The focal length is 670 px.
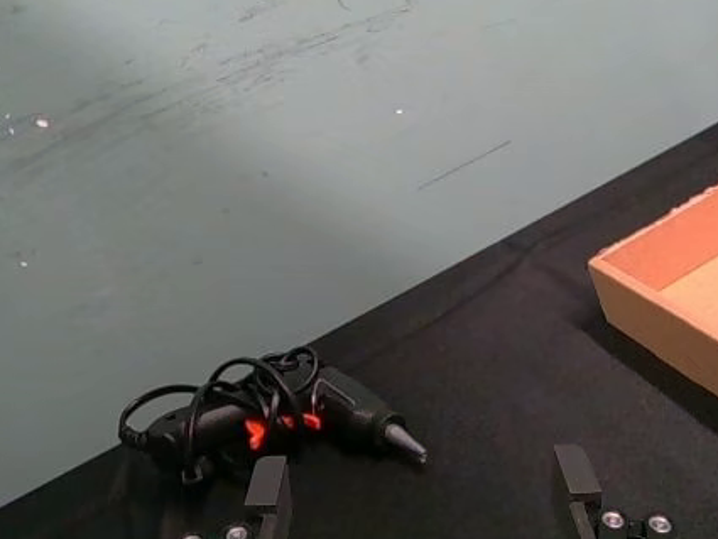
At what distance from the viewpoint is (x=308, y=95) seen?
25.99 inches

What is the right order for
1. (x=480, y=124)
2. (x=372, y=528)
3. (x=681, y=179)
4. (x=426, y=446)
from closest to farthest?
1. (x=372, y=528)
2. (x=426, y=446)
3. (x=681, y=179)
4. (x=480, y=124)

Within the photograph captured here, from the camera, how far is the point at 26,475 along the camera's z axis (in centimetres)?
74.4

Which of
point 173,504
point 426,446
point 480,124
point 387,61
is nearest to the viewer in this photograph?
point 426,446

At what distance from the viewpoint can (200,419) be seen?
0.352m

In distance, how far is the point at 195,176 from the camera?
66.4cm

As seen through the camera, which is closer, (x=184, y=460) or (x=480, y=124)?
(x=184, y=460)

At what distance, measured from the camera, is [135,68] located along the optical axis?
24.12 inches

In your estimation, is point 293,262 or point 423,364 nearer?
point 423,364

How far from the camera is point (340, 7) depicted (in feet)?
2.087

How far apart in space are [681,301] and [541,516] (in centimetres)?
14.1

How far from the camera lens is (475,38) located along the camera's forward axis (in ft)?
2.237

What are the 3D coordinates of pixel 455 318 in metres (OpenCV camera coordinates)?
(0.059, 0.029, 0.409)

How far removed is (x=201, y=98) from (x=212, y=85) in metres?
0.016

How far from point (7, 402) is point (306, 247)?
34.0 cm

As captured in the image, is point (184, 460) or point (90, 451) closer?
point (184, 460)

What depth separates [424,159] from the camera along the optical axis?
719 millimetres

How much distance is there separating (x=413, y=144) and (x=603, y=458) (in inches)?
18.87

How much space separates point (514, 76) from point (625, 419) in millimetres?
502

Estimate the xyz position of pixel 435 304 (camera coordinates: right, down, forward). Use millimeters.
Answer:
(49, 22, 430)

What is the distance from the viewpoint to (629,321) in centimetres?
32.6

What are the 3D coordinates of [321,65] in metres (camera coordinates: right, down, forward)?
(-0.037, -0.204, 0.653)
